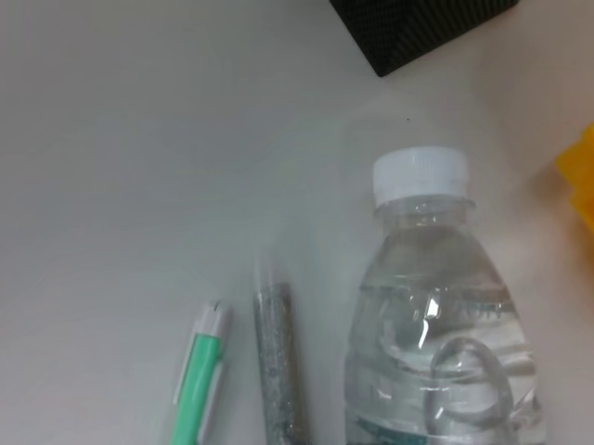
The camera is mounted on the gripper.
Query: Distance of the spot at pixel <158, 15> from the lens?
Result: Approx. 22.9cm
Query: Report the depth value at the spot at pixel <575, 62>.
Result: Approx. 23.4cm
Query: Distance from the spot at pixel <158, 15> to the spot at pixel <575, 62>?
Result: Approx. 17.2cm
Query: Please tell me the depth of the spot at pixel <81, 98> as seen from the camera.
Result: Approx. 21.9cm
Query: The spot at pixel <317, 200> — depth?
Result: Approx. 21.4cm
